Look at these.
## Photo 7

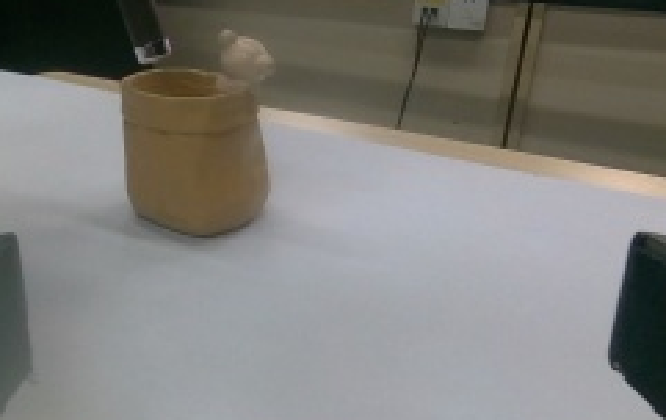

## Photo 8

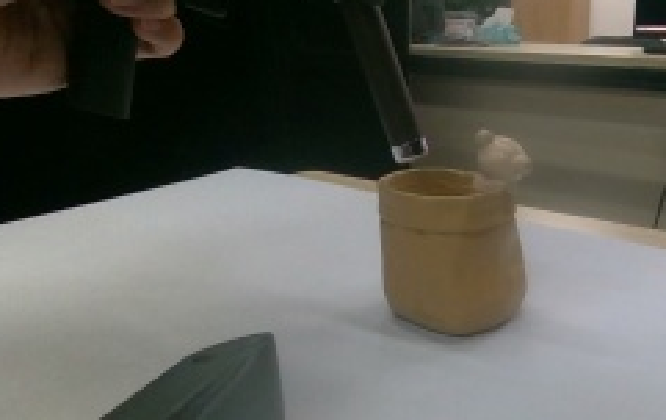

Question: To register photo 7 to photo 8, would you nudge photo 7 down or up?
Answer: down

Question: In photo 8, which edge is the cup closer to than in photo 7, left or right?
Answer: right

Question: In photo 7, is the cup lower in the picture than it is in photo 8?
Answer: no

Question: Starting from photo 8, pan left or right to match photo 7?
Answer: right

